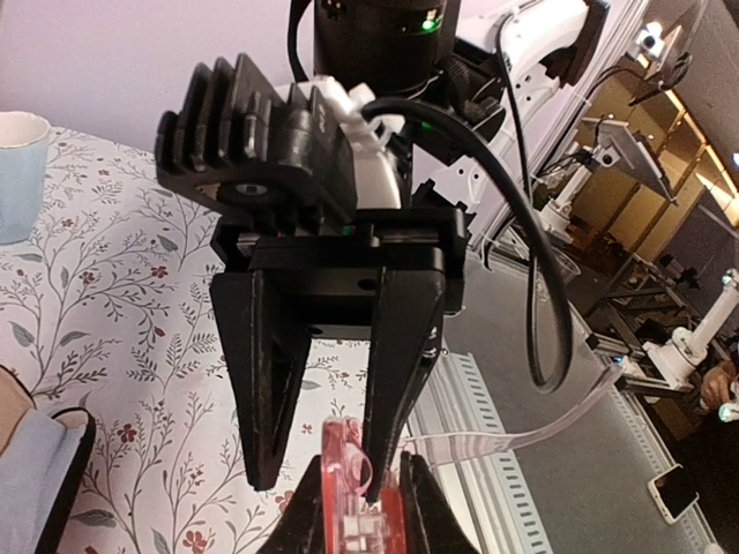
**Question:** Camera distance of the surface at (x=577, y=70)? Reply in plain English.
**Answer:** From where the picture was taken, the surface at (x=577, y=70) is about 34.1 cm away.

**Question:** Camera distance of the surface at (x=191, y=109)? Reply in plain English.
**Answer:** From where the picture was taken, the surface at (x=191, y=109) is about 6.9 cm away.

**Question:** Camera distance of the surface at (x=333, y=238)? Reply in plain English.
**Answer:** From where the picture was taken, the surface at (x=333, y=238) is about 13.9 cm away.

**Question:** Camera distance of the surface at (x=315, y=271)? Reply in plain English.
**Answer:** From where the picture was taken, the surface at (x=315, y=271) is about 13.6 cm away.

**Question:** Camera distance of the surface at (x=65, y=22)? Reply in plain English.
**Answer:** From where the picture was taken, the surface at (x=65, y=22) is about 40.6 cm away.

